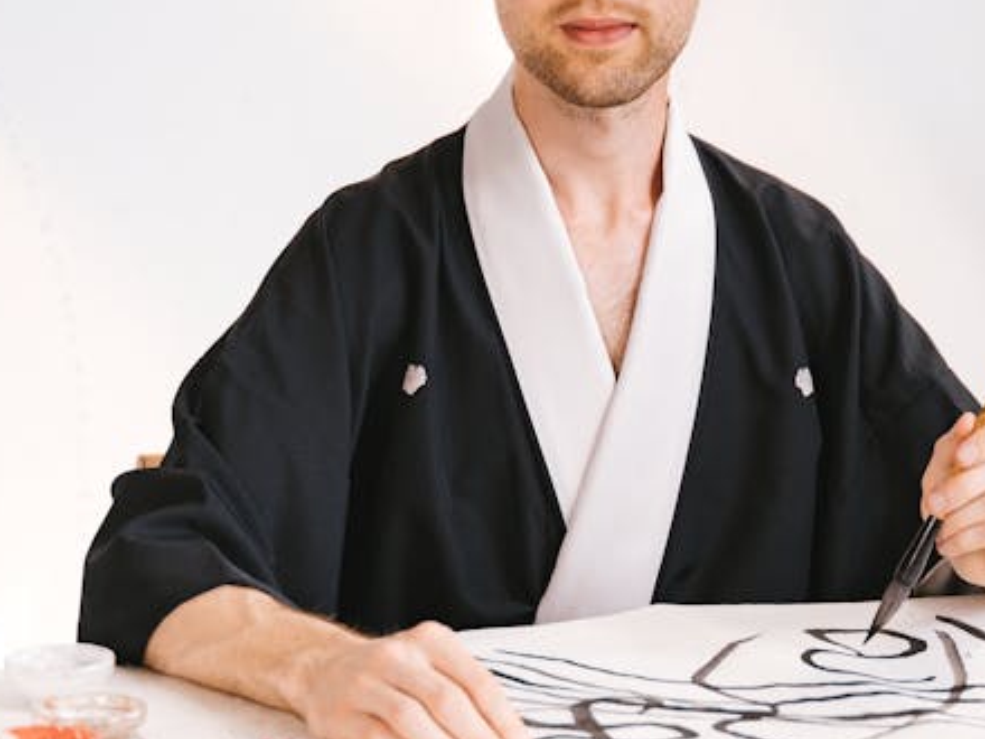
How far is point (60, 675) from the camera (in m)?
1.744
